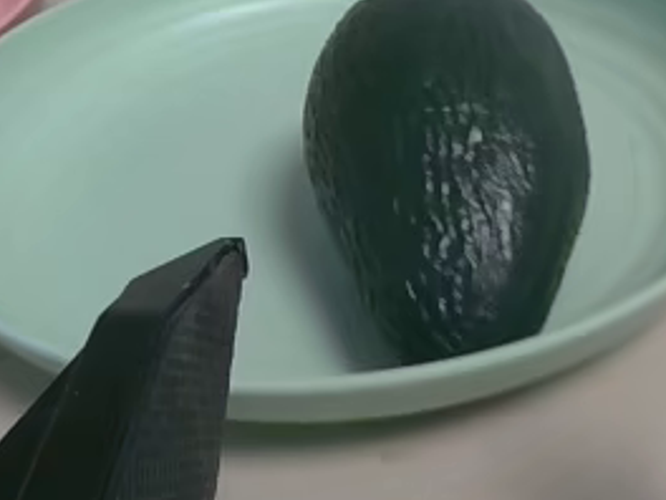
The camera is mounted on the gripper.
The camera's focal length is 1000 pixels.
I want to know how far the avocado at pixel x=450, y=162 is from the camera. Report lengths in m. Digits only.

0.177

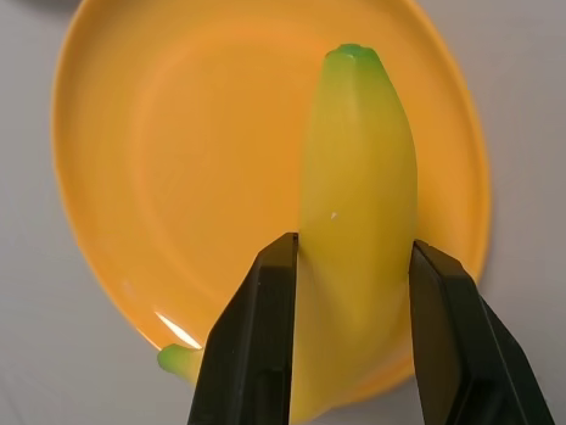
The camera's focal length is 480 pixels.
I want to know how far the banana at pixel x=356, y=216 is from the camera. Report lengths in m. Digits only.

0.115

